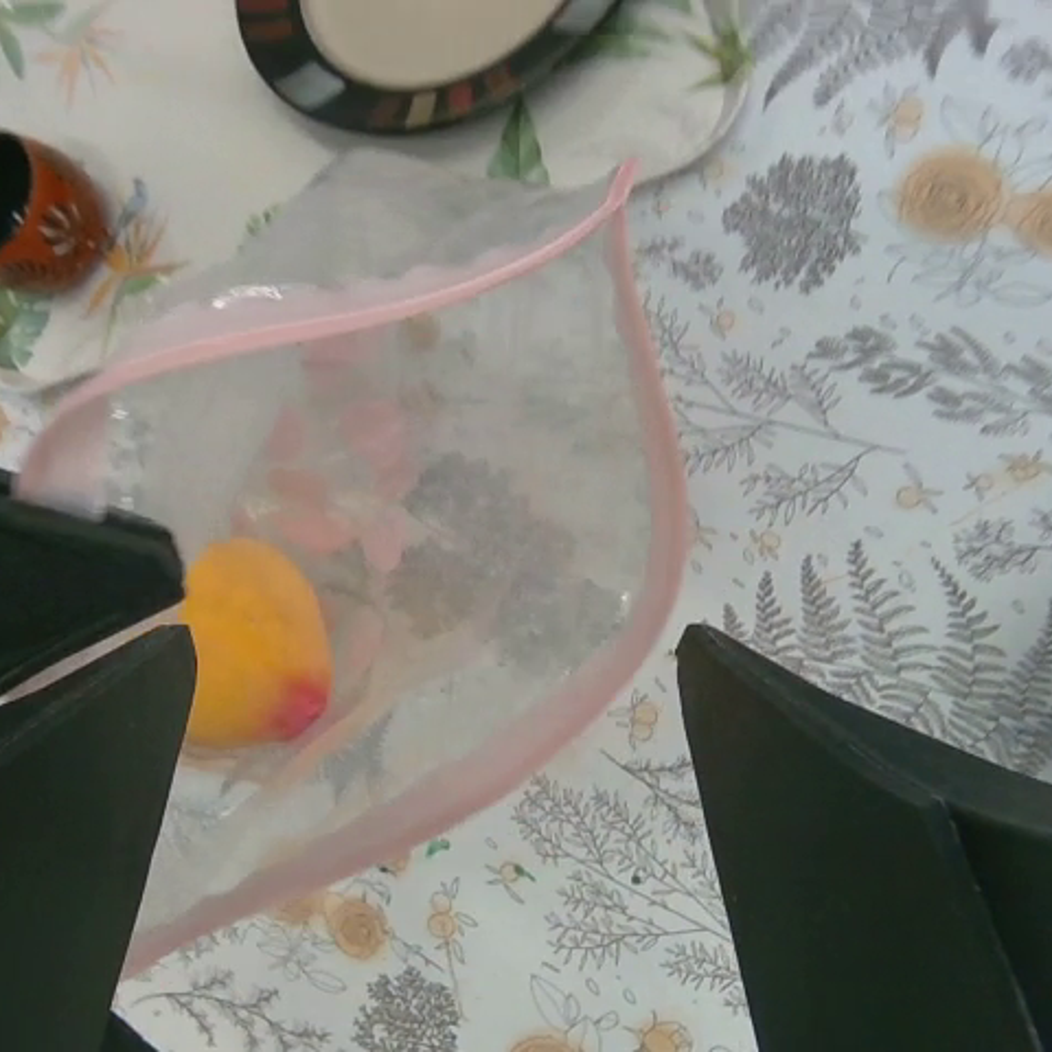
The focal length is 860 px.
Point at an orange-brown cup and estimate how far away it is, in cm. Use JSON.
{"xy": [18, 207], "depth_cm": 48.8}
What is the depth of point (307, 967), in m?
0.411
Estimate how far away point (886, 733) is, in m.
0.095
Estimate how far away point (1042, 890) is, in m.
0.059
